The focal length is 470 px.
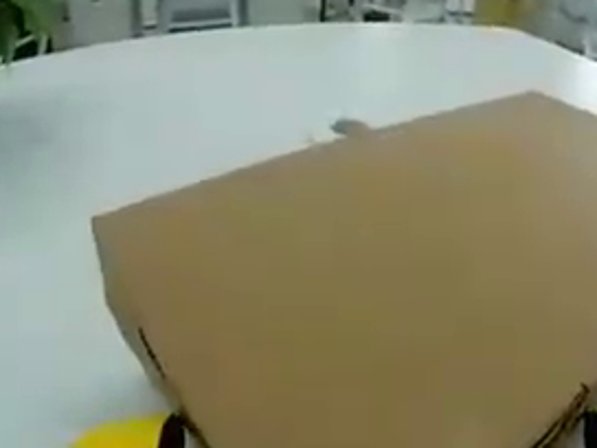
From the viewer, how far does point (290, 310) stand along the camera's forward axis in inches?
4.76

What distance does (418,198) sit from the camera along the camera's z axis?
162mm

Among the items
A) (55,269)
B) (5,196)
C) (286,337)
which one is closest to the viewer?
(286,337)

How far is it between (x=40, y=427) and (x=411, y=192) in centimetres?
20.5

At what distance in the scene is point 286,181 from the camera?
0.563ft

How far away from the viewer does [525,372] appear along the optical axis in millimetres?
99

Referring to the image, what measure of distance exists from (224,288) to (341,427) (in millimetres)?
52

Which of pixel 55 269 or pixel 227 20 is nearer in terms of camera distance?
pixel 55 269

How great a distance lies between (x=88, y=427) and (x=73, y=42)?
3.025 metres

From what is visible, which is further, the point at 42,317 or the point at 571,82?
the point at 571,82

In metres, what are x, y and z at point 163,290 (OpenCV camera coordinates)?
(-0.039, 0.019, 0.129)

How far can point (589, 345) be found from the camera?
4.04 inches

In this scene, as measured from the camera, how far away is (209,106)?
1.718ft

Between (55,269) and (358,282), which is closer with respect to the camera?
(358,282)

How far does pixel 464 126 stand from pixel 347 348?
149 millimetres

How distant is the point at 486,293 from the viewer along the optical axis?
0.123 metres

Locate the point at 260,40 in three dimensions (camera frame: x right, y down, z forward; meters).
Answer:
(-0.081, -0.338, 0.817)

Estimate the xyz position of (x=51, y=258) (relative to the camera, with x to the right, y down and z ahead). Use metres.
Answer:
(-0.176, 0.024, 0.294)

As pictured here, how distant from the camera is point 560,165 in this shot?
7.30 inches

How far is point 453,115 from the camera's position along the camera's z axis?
23.2 centimetres

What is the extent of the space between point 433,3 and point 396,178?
2572 millimetres

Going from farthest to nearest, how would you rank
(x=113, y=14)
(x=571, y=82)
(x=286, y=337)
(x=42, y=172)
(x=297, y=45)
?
(x=113, y=14) > (x=297, y=45) > (x=571, y=82) > (x=42, y=172) > (x=286, y=337)

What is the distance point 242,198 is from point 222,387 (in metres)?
0.076
